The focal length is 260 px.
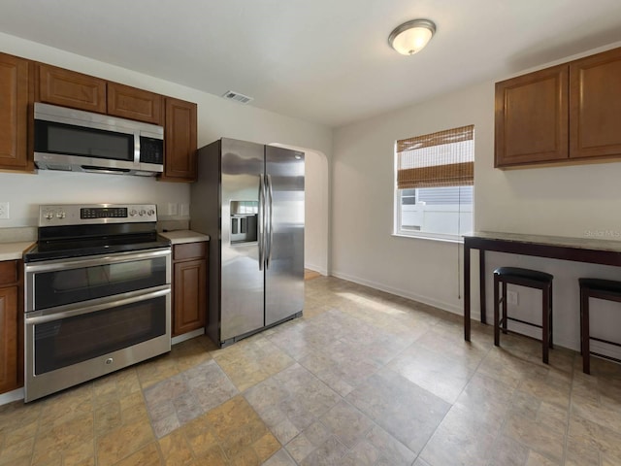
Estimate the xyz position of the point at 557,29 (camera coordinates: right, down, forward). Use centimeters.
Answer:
(180, -148, 192)

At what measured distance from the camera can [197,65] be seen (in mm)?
2408

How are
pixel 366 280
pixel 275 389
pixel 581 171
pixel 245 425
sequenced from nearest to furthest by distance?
pixel 245 425 → pixel 275 389 → pixel 581 171 → pixel 366 280

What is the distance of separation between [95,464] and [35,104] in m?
2.27

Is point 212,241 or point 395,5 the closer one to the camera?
point 395,5

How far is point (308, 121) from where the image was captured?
13.3 feet

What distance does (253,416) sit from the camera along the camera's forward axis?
1.59m

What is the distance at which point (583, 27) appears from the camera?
1898mm

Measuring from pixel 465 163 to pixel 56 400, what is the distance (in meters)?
4.04

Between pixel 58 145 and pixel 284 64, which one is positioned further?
pixel 284 64

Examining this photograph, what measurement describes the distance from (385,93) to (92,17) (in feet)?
8.70

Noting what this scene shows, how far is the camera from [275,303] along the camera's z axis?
268 centimetres

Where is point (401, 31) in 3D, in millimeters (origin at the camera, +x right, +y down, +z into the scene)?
(654, -1451, 1898)

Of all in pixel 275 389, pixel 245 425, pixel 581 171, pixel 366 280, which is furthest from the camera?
pixel 366 280

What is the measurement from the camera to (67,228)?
7.03ft

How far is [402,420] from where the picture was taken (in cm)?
155

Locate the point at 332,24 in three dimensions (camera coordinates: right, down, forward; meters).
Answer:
(0.16, -1.49, 1.88)

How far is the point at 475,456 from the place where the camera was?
1322mm

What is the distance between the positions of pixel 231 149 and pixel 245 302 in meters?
1.39

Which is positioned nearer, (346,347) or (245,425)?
(245,425)

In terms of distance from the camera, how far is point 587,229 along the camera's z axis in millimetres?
2236

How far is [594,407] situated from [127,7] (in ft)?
12.8

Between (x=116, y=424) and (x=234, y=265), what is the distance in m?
1.26
